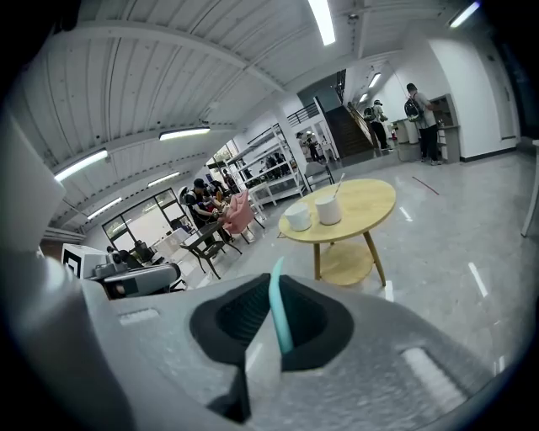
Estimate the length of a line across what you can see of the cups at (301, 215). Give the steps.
Actual size ≈ 8.6 cm
Opposite edges: (289, 222), (309, 212)
Size in pixels = √((309 − 289)² + (222 − 212)²) = 22 px
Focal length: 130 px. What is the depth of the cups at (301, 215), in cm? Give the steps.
Depth = focal length × actual size ÷ size in pixels = 130 × 8.6 ÷ 22 = 50.8 cm
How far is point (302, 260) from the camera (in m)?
1.37
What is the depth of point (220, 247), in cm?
193.7
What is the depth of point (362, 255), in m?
0.74
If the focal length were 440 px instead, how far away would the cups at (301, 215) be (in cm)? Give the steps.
Depth = focal length × actual size ÷ size in pixels = 440 × 8.6 ÷ 22 = 172.0 cm
